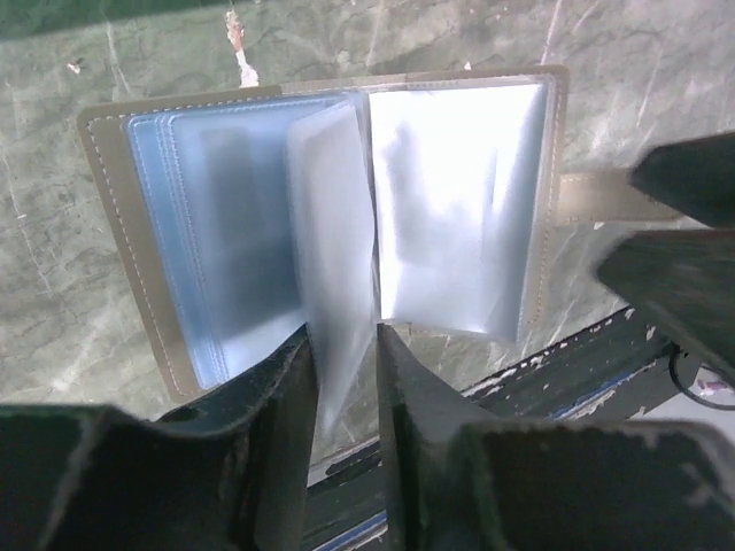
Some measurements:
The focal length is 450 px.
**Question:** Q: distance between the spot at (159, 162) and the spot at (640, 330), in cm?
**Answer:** 31.9 cm

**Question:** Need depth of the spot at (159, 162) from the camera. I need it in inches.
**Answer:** 5.1 in

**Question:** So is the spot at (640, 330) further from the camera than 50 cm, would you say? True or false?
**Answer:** False

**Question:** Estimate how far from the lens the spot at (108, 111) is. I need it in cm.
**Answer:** 12.5 cm

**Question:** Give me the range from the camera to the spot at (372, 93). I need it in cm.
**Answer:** 15.7 cm

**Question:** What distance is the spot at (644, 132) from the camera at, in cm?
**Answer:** 23.2 cm

